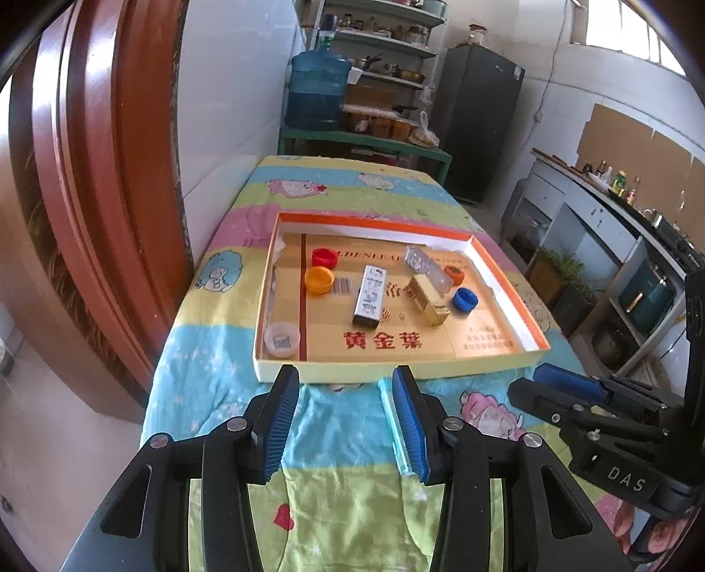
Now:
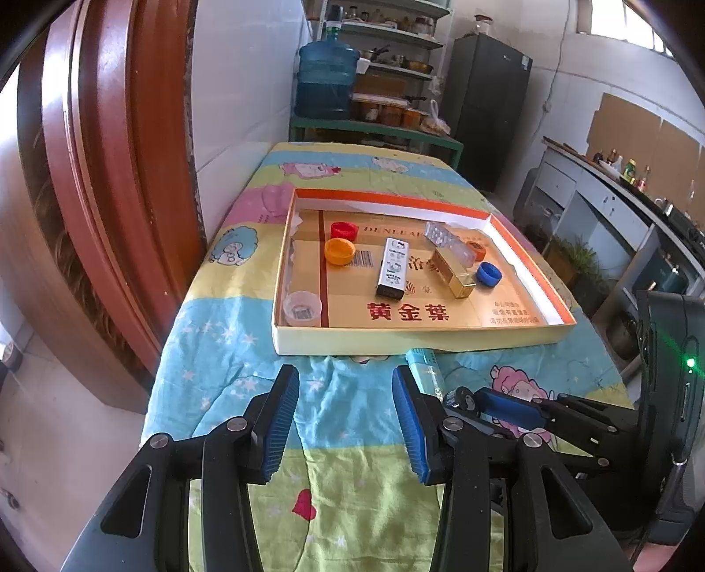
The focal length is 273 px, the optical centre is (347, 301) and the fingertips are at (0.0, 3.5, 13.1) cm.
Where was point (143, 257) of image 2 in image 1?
[134, 282]
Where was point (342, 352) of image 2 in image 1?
[318, 380]
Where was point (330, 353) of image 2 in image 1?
[307, 381]
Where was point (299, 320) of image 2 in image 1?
[279, 349]
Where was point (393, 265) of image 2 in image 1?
[369, 295]
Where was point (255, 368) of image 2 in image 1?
[239, 394]
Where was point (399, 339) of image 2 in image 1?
[372, 368]
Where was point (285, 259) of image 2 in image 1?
[267, 287]
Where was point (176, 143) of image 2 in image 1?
[163, 171]
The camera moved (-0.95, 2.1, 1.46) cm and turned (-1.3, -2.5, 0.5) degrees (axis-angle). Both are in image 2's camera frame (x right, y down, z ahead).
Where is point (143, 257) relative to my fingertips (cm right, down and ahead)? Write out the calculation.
In image 1: (134, 282)
Lens distortion: too large to triangulate
Estimated depth ≈ 21.0 cm
Right of the camera ≈ -20.0 cm
Down from the camera ≈ -4.3 cm
Offset = (right, down, depth) − fingertips = (-20.0, -4.3, 21.0) − (0.0, 3.5, 13.1) = (-20.0, -7.8, 7.9) cm
Would closing now pinch that exact spot? no
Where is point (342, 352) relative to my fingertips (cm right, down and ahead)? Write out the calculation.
In image 1: (318, 380)
Lens distortion: too large to triangulate
Estimated depth ≈ 19.2 cm
Right of the camera = (x − centre x) × depth ÷ focal length = (342 − 347) × 19.2 ÷ 273 = -0.4 cm
Down from the camera = (y − centre y) × depth ÷ focal length = (352 − 301) × 19.2 ÷ 273 = 3.6 cm
Offset = (right, down, depth) − fingertips = (-0.4, 3.6, 19.2) − (0.0, 3.5, 13.1) = (-0.4, 0.1, 6.1) cm
Would closing now pinch that exact spot? no
